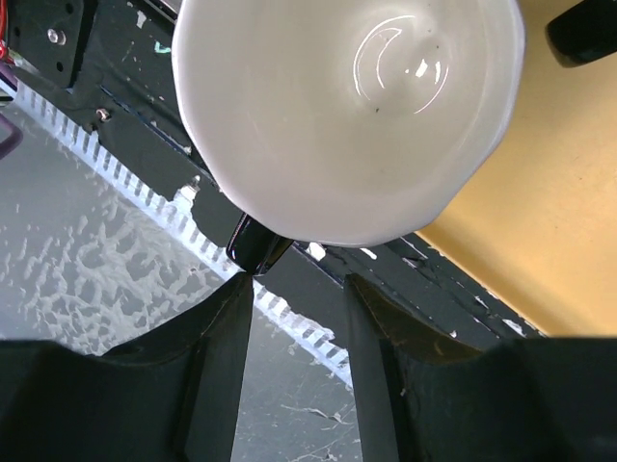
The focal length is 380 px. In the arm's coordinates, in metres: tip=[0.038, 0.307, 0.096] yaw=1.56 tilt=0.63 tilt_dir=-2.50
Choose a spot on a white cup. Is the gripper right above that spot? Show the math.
White cup: pixel (339, 117)
Going straight down, the gripper lands at: (358, 215)
Offset right in the picture ≈ 0.015 m (as if seen from straight overhead; perspective puts the point's pixel left of the landing spot)
Offset up in the picture ≈ 0.062 m
Picture right, in the arm's axes = (cos(yaw), sin(yaw)) = (cos(1.56), sin(1.56)) = (0.011, 1.000)
Picture up, in the arm's axes = (-sin(yaw), cos(yaw)) = (-1.000, 0.011)
Move = offset right * picture right + offset up * picture up = 0.015 * (0.011, 1.000) + 0.062 * (-1.000, 0.011) = (-0.062, 0.016) m
Goal = tip + move = (0.038, 0.307) + (-0.062, 0.016) = (-0.024, 0.323) m
Length of the move = sqrt((-0.062)^2 + 0.016^2) = 0.064 m
Lined up (within 0.02 m)? 0.064 >= 0.02, so no
